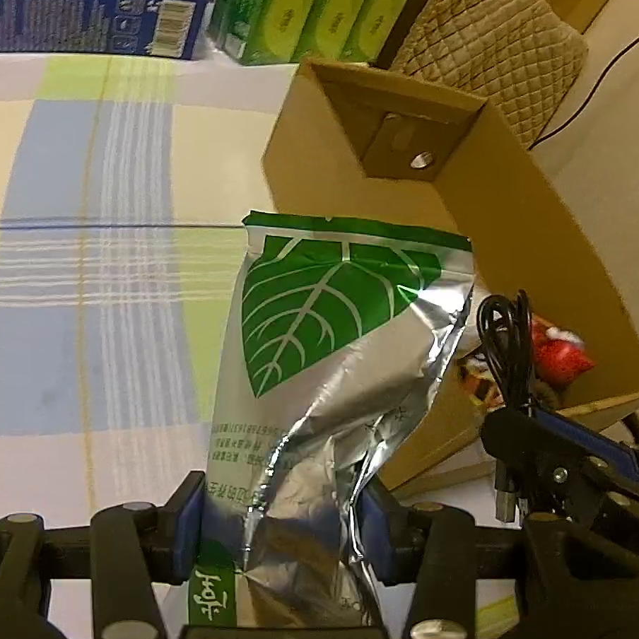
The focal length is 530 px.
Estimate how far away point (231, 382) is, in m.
0.136
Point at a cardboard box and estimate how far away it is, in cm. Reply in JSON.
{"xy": [360, 123], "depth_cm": 46.4}
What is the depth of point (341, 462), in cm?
12.9
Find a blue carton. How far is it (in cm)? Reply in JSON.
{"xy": [2, 18], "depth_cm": 42.4}
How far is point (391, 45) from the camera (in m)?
0.706
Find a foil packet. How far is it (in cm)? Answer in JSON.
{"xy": [348, 314], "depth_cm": 13.6}
